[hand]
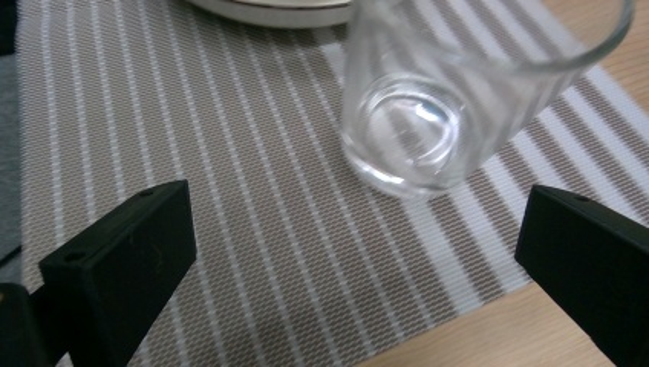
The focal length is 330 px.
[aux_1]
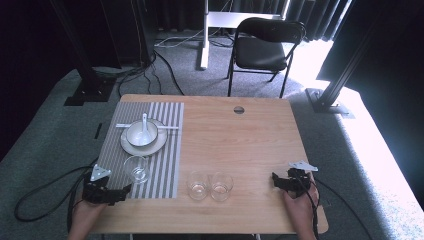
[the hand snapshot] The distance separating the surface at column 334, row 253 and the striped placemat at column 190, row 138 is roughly eighty-seven millimetres.
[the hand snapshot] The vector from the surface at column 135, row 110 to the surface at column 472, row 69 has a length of one hundred seventy-eight millimetres.
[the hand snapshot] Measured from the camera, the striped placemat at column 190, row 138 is one hundred fifty-seven millimetres away.
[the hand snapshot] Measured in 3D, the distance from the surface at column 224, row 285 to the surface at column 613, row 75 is two hundred thirty-seven millimetres.
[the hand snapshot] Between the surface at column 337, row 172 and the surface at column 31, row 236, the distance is one hundred thirty millimetres.
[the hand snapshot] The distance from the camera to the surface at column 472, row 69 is one hundred eighty-two millimetres.
